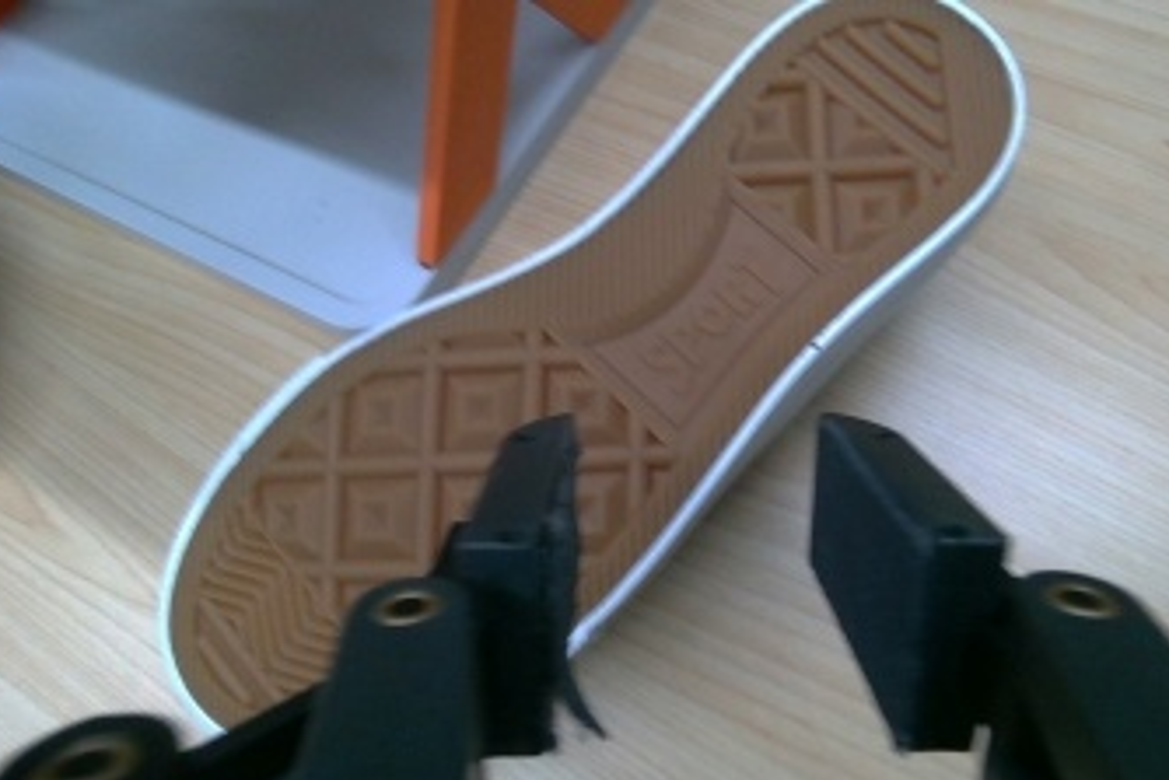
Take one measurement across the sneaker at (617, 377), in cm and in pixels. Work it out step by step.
Physical size ≈ 24.7 cm
Endpoints: (189, 695), (1021, 79)
Size in pixels = √((1021 - 189)² + (695 - 79)²) = 1035 px
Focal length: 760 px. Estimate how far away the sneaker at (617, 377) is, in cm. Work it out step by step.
Depth = focal length · physical size / size in pixels = 760 · 24.7 / 1035 = 18.1 cm
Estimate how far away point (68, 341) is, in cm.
26.0
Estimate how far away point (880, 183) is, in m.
0.177
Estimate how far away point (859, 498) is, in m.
0.087
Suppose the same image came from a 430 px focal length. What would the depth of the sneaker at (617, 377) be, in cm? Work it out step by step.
Depth = focal length · physical size / size in pixels = 430 · 24.7 / 1035 = 10.3 cm
